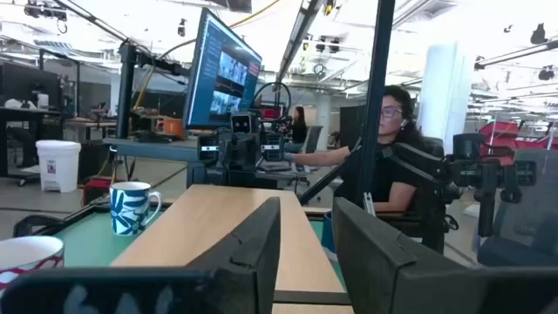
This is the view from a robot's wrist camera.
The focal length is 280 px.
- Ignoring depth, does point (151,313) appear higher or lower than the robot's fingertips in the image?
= lower
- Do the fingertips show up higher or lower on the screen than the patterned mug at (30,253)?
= higher
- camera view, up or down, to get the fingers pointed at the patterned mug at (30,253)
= down
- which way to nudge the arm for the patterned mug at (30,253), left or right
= left
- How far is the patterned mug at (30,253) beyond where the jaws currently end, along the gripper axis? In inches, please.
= 7
